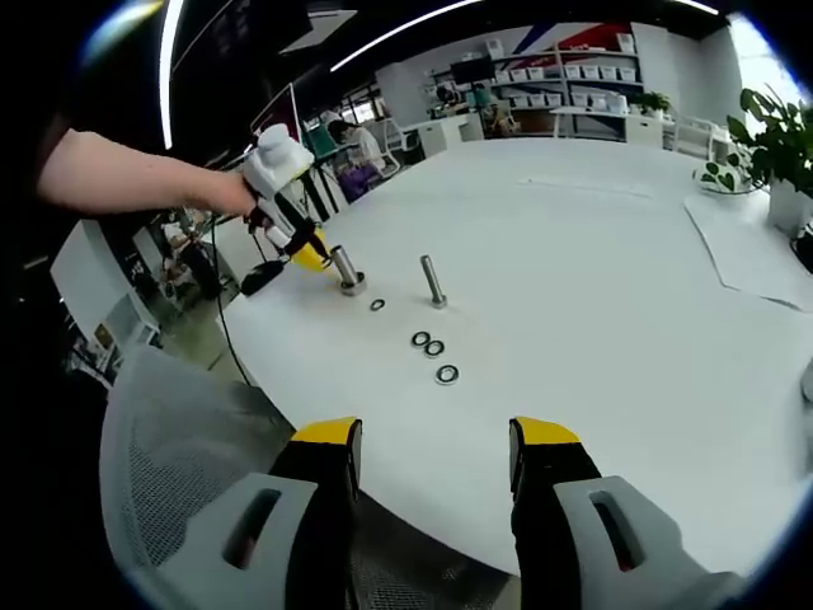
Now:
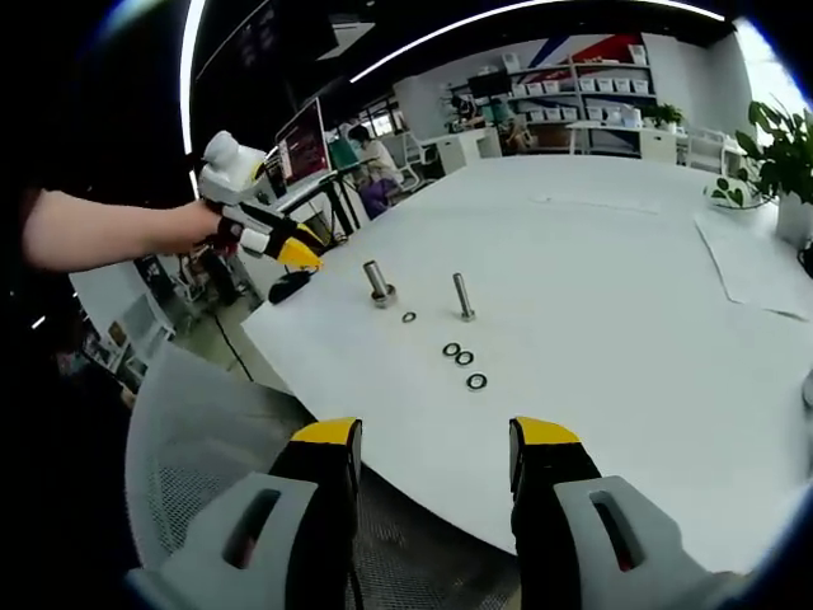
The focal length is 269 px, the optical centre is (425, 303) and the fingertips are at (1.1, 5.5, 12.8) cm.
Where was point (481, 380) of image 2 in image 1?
[452, 372]
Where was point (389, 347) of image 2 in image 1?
[357, 338]
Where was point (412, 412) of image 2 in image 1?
[378, 408]
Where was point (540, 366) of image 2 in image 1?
[518, 357]
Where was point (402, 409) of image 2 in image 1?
[368, 405]
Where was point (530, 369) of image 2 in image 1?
[506, 360]
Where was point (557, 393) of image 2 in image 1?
[537, 386]
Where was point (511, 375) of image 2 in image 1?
[485, 366]
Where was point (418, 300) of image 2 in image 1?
[387, 287]
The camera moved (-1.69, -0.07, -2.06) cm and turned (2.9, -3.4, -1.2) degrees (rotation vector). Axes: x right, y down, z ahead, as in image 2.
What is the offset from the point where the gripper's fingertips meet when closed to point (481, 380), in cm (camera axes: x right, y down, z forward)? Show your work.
In image 1: (452, 372)
Lens distortion: too large to triangulate
Depth by eye: about 23.8 cm
Right of the camera: about 5.2 cm
Down from the camera: about 7.1 cm
From the fingertips = (right, down, depth) - fingertips = (5.2, 7.1, 23.8) - (1.1, 5.5, 12.8) = (4.1, 1.6, 11.0) cm
Would the fingertips close on that exact spot? no
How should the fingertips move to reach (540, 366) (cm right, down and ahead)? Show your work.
In image 1: (518, 357)
Lens distortion: small
With the camera's turn undone = (518, 357) rotated by (-2.9, 3.4, 1.2) degrees = (536, 375)
Shift in y = 375 - 366 = 9 px, too small to triangulate
Depth by eye: about 22.8 cm
Right of the camera: about 10.7 cm
Down from the camera: about 5.8 cm
From the fingertips = (right, down, depth) - fingertips = (10.7, 5.8, 22.8) - (1.1, 5.5, 12.8) = (9.6, 0.3, 10.0) cm
Would the fingertips close on that exact spot? no
